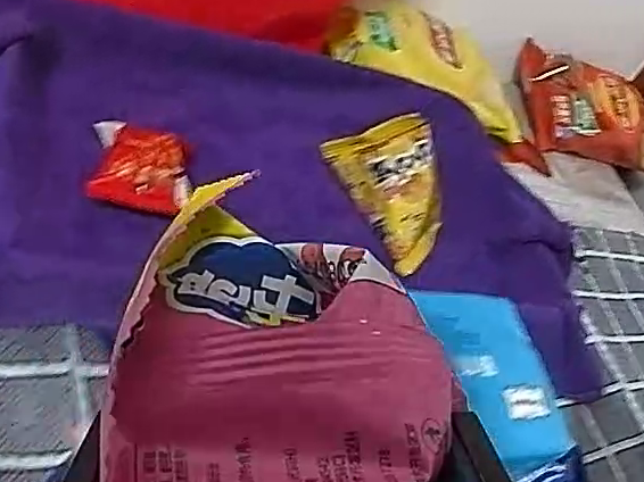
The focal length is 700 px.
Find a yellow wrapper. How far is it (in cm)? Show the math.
Position in the image: (384, 165)
Edge pixels: (362, 211), (435, 165)
Size in the image = √((435 − 362)² + (211 − 165)²) = 86 px
Real size ≈ 5.1 cm
Distance from the camera = focal length × real size ÷ size in the image = 700 × 5.1 ÷ 86 = 41.5 cm
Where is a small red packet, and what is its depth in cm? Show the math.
Position in the image: (142, 165)
Edge pixels: (102, 159), (188, 180)
Size in the image = √((188 − 102)² + (180 − 159)²) = 89 px
Real size ≈ 4.4 cm
Distance from the camera = focal length × real size ÷ size in the image = 700 × 4.4 ÷ 89 = 34.6 cm
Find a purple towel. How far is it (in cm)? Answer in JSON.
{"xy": [10, 247], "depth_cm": 25.8}
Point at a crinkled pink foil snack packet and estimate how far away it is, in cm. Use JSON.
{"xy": [282, 391], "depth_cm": 10.0}
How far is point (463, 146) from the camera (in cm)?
49.4
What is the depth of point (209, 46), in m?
0.43
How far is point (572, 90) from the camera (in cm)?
63.8
